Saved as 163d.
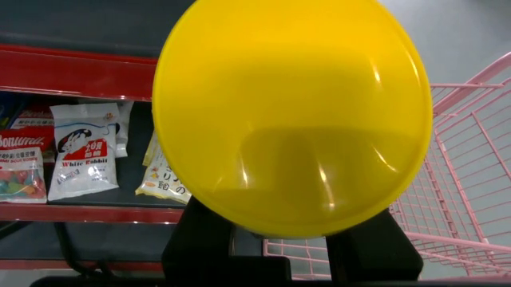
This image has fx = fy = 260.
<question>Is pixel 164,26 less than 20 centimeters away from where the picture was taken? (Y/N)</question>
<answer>N.</answer>
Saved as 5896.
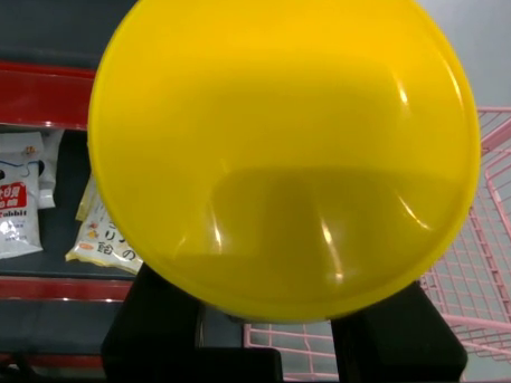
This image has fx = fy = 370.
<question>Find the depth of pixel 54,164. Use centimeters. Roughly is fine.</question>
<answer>64 centimeters.</answer>
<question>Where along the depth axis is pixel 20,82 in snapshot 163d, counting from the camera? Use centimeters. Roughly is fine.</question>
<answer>22 centimeters.</answer>
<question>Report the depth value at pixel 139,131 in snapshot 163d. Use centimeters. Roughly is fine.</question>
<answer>67 centimeters.</answer>
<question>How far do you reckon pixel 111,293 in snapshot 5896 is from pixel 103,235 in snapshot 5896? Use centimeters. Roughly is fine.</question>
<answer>10 centimeters.</answer>
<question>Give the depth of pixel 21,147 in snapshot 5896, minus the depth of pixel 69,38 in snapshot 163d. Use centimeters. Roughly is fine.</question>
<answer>38 centimeters.</answer>
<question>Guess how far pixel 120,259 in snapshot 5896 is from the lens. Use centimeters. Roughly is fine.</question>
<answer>57 centimeters.</answer>
